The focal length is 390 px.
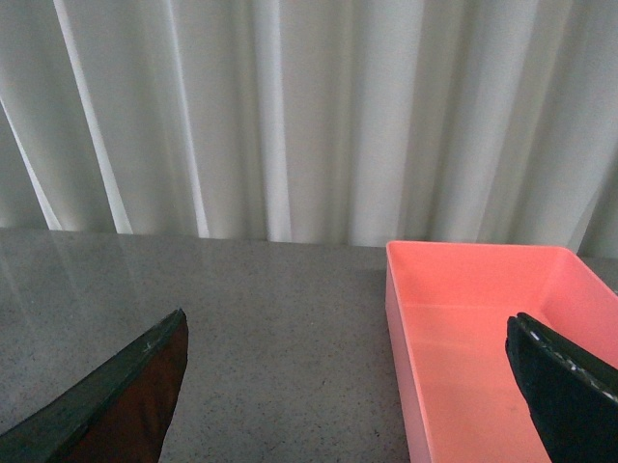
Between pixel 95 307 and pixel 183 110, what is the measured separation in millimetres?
334

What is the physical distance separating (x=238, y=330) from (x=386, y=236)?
0.33 m

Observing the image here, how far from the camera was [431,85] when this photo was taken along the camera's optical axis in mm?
595

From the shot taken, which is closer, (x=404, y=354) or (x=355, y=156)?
(x=404, y=354)

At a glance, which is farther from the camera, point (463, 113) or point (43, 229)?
point (43, 229)

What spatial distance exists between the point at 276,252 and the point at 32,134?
473 mm

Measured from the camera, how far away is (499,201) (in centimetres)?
67.0

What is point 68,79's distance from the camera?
634 millimetres

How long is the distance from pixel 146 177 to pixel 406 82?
485 millimetres

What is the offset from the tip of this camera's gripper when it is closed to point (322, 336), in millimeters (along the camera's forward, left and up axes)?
(407, -9, -110)

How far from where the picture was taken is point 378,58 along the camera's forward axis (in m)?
0.56

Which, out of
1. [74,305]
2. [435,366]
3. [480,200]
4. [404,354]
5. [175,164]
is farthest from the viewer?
[175,164]

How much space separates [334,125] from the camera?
641mm

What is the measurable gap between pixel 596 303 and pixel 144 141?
0.72 meters

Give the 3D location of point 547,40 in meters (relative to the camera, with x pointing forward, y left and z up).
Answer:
(0.541, -0.340, 0.278)

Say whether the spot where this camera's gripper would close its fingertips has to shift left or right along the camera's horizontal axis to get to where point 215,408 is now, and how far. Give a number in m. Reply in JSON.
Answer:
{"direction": "left", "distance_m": 0.109}

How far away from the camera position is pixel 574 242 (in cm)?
65.5

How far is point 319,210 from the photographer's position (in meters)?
0.71

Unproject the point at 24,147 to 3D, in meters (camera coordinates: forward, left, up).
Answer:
(0.668, 0.499, 0.156)

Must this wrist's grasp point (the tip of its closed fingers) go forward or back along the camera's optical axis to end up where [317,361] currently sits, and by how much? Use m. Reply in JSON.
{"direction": "forward", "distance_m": 0.371}

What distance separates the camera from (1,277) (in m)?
0.64

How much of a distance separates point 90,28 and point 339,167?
1.439ft

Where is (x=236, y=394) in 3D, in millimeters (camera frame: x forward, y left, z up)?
(432, 82, -178)

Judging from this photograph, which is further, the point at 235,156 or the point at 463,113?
the point at 235,156

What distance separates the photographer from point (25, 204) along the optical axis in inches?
30.41

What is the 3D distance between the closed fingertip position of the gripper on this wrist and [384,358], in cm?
40.2

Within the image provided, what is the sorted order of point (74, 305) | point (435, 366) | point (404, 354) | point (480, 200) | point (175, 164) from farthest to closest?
point (175, 164) → point (480, 200) → point (74, 305) → point (435, 366) → point (404, 354)
